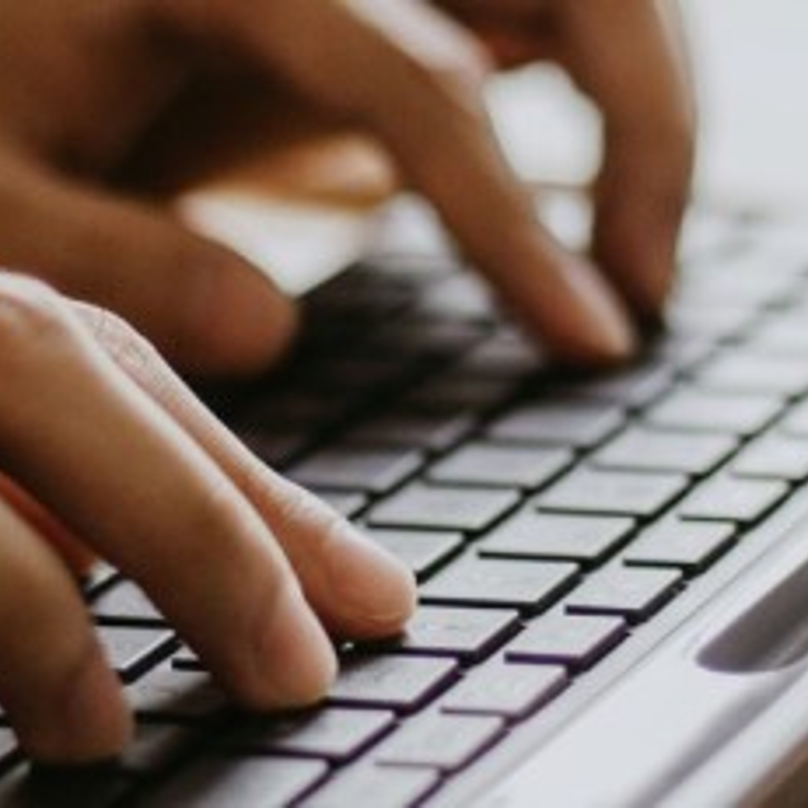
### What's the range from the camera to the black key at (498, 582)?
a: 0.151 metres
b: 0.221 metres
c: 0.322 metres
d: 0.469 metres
d

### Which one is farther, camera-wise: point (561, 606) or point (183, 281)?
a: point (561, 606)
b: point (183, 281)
b

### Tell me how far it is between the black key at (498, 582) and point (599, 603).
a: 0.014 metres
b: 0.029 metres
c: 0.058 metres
a

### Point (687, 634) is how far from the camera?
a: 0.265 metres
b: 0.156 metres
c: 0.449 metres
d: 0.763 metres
c

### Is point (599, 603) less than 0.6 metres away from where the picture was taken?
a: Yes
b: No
a

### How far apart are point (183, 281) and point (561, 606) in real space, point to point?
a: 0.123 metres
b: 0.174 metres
a

